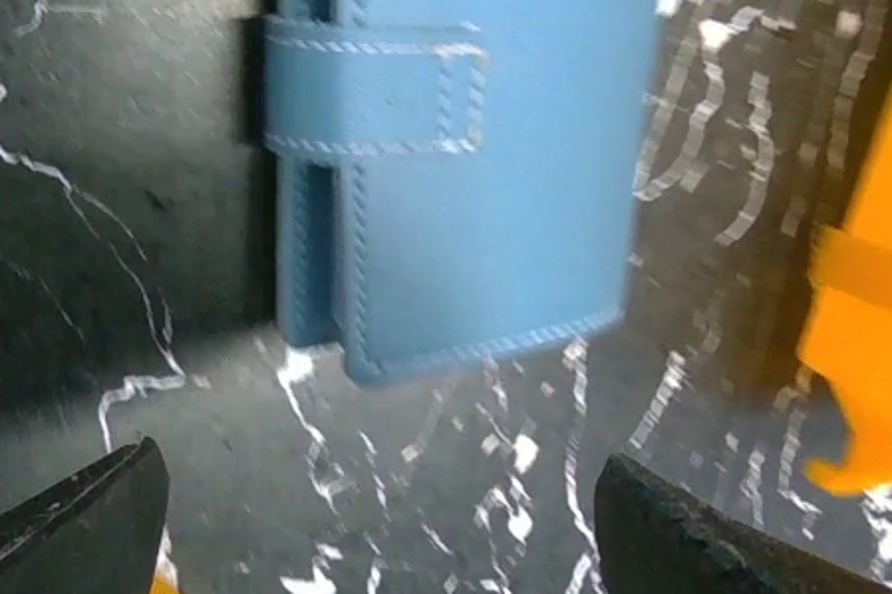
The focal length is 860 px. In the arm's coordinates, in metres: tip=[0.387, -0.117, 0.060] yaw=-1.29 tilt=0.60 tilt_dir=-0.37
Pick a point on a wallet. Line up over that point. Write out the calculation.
Wallet: pixel (461, 26)
Spot straight below the gripper: (301, 371)
Gap right in the image ≈ 0.022 m
Gap up in the image ≈ 0.070 m
Image right, in the arm's axes = (cos(yaw), sin(yaw)) = (cos(-1.29), sin(-1.29)) = (0.277, -0.961)
Image up, in the arm's axes = (-sin(yaw), cos(yaw)) = (0.961, 0.277)
Move = gap right × image right + gap up × image up = 0.022 × (0.277, -0.961) + 0.070 × (0.961, 0.277) = (0.073, -0.002) m
New position = tip + move = (0.387, -0.117) + (0.073, -0.002) = (0.460, -0.119) m
Length of the move = √(0.073² + (-0.002)²) = 0.073 m
Lined up to begin with (within 0.02 m)? 0.073 ≥ 0.02, so no
